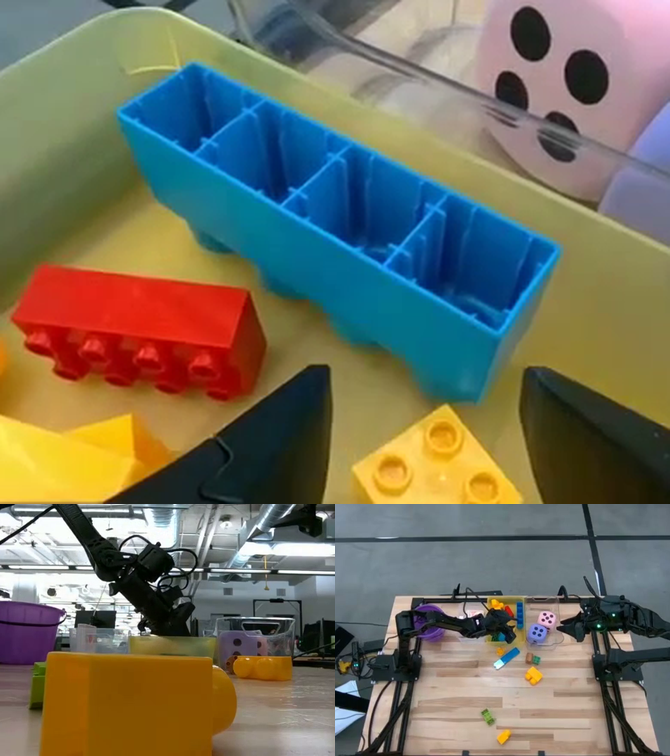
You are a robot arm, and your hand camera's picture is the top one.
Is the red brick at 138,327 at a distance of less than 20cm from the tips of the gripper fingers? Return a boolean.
True
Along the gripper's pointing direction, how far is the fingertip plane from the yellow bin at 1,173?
About 7cm.
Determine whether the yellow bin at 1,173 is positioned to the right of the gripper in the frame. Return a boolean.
False
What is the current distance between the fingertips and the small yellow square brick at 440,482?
4cm in a straight line.
